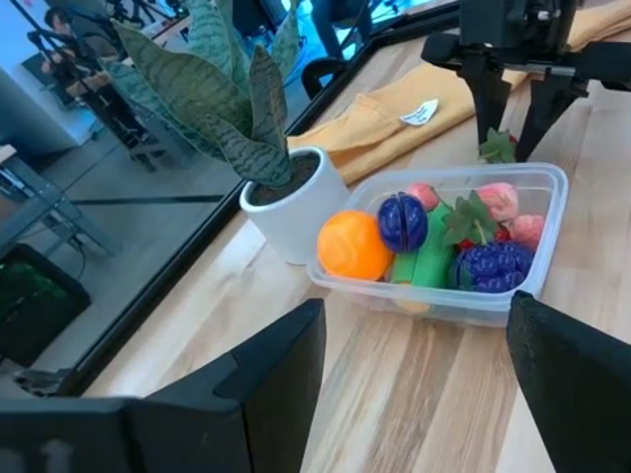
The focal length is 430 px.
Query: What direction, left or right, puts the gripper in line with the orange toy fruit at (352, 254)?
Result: left
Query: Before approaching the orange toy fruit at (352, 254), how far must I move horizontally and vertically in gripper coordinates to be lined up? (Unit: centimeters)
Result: 2.5 cm to the left, 5.3 cm down
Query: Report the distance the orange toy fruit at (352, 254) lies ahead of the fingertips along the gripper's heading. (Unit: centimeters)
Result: 17.7 cm
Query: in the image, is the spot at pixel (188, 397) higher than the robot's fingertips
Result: no
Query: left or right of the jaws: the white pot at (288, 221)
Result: left
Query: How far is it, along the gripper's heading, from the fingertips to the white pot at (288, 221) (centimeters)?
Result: 26.6 cm
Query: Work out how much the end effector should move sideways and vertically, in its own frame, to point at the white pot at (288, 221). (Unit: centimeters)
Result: 8.7 cm to the left, 5.8 cm down
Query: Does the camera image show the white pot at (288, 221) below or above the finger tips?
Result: above
